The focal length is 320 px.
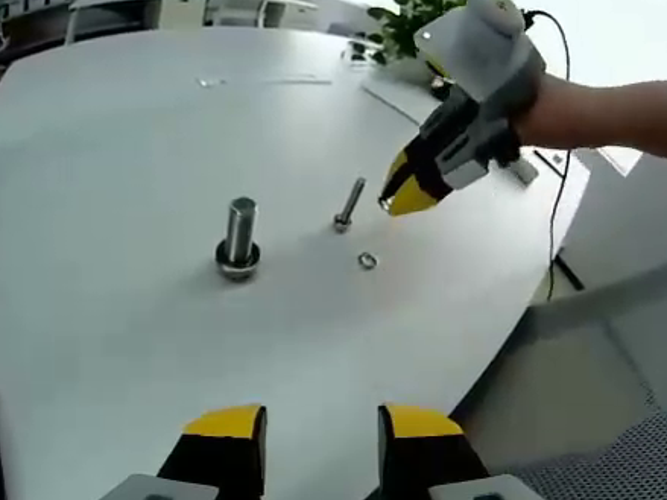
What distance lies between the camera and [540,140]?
195 mm

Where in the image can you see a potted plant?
(420, 25)

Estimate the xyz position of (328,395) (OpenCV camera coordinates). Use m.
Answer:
(-0.002, 0.102, 0.210)

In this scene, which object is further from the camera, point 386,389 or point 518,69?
point 386,389

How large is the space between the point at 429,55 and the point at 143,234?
0.267 m

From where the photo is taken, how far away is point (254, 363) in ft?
0.684

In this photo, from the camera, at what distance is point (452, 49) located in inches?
6.50

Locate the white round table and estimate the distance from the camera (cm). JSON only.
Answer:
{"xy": [117, 169], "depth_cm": 29.1}

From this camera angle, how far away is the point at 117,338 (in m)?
0.183

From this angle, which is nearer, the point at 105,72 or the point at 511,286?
the point at 511,286

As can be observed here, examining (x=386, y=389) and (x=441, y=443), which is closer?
(x=441, y=443)

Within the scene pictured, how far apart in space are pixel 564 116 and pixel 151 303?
0.338m

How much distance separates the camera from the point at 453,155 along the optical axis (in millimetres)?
225

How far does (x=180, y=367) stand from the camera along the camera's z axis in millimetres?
188

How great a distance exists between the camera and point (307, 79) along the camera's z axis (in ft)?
2.122

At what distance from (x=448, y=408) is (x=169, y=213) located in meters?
0.302

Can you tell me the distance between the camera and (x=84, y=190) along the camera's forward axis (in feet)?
0.842

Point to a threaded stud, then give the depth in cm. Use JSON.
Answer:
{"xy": [239, 239], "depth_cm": 22.5}

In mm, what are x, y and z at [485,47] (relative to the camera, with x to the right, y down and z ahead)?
(96, -126, 155)

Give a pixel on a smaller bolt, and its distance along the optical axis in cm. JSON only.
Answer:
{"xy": [348, 205], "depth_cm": 31.0}

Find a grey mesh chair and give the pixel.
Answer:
(634, 412)

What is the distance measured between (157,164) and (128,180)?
0.040m
